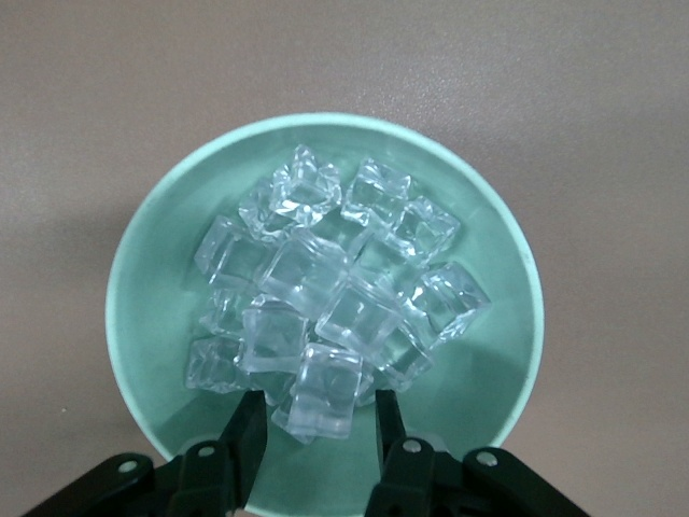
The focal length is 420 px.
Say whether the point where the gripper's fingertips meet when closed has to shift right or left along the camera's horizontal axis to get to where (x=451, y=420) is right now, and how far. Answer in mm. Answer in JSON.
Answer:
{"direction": "right", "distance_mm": 48}

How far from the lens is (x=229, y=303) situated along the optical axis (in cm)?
15.3

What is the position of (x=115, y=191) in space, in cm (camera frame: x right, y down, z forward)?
(-9.6, -2.9, 17.2)

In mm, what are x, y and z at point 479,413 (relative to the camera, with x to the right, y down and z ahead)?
(44, 51, 139)

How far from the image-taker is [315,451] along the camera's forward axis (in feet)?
0.52

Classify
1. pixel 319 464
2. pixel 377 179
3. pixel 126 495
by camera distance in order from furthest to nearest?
pixel 319 464
pixel 377 179
pixel 126 495

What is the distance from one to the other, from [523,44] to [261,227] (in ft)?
0.40

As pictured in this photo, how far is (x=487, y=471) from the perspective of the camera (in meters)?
0.10

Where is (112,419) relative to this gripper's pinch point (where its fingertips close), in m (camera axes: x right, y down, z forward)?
(-0.099, 0.015, 0.030)

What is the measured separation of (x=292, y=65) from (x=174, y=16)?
0.05m

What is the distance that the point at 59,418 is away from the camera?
7.65 inches

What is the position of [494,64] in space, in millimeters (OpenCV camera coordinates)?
(57, -76, 159)

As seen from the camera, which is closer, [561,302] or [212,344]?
[212,344]

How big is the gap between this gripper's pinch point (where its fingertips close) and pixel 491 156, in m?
0.12

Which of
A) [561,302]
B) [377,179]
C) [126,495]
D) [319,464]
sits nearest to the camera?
[126,495]

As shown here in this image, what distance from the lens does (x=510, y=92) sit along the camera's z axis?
0.16 metres

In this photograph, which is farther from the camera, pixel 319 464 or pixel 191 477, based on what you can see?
pixel 319 464

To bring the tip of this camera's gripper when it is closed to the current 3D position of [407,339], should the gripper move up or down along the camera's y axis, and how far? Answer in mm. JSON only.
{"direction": "up", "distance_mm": 30}

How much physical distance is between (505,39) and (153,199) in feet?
0.46

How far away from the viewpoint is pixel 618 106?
0.16 metres

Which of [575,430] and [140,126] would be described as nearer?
[140,126]

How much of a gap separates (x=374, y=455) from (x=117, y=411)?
0.403ft

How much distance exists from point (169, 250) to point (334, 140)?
0.07m

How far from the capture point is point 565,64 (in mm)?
159

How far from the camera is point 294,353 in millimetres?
152

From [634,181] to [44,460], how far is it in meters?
0.29

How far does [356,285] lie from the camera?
0.15 meters
